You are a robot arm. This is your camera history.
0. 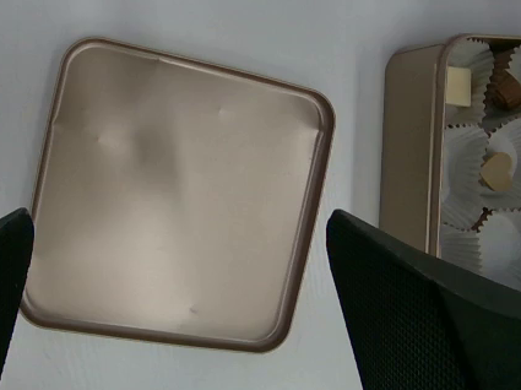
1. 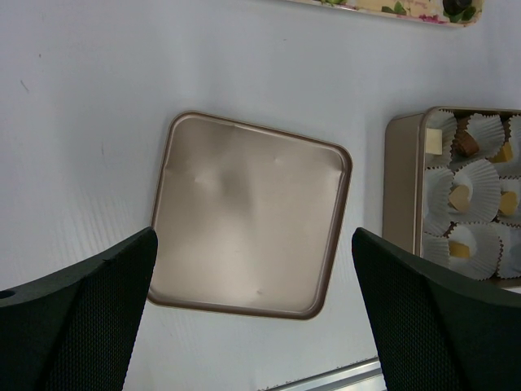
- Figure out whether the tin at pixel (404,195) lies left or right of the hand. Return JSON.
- {"result": "right"}
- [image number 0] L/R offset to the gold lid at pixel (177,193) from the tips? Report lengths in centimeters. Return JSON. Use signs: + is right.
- {"right_cm": -0.4}
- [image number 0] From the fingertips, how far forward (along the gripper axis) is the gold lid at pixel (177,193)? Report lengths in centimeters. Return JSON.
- {"result_cm": 10.9}
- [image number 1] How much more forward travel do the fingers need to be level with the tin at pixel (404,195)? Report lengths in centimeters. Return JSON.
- {"result_cm": 12.1}
